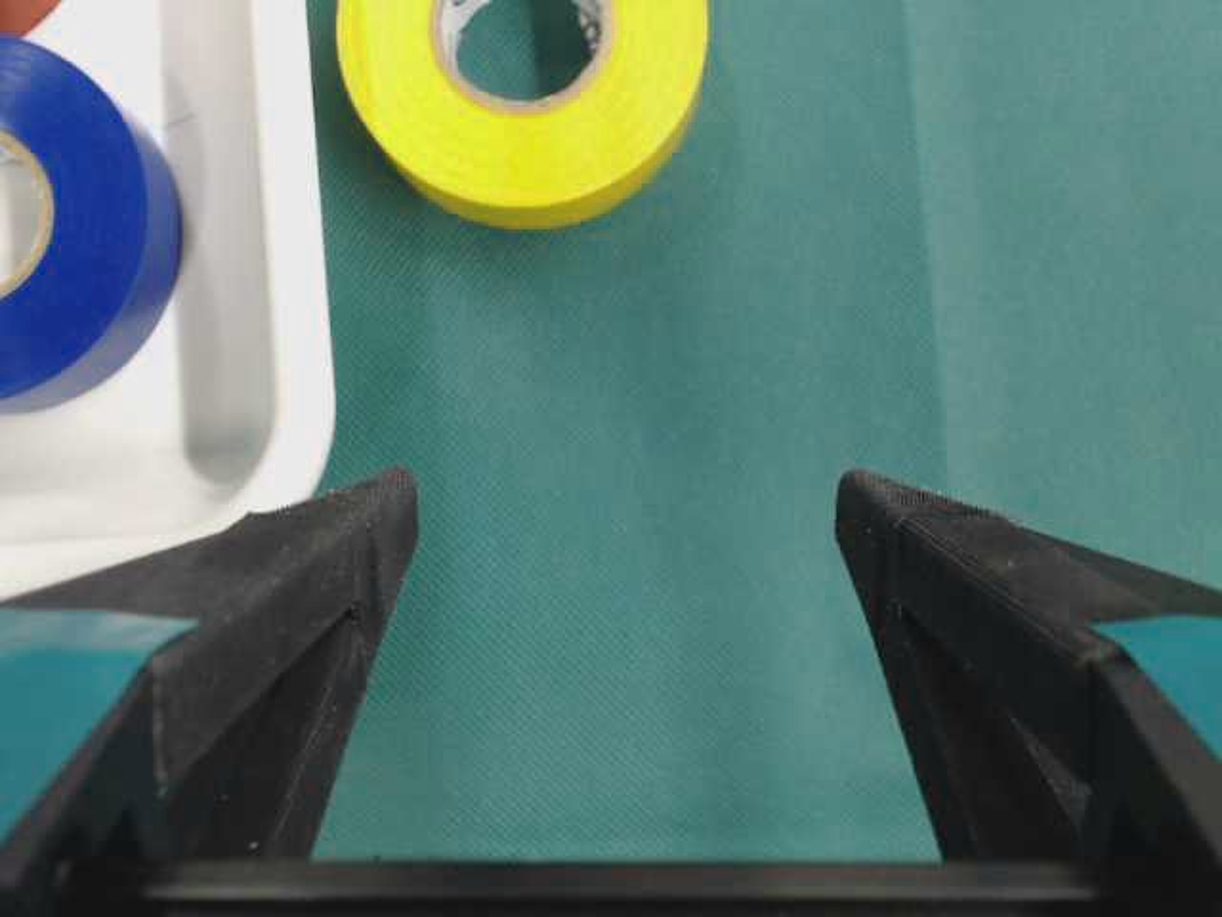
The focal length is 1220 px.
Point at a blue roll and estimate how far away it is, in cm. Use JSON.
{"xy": [67, 220], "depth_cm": 23.1}
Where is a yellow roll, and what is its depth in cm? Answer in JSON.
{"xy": [518, 113], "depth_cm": 23.8}
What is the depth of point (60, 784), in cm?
9.1
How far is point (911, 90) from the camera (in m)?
0.26
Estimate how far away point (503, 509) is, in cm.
25.1
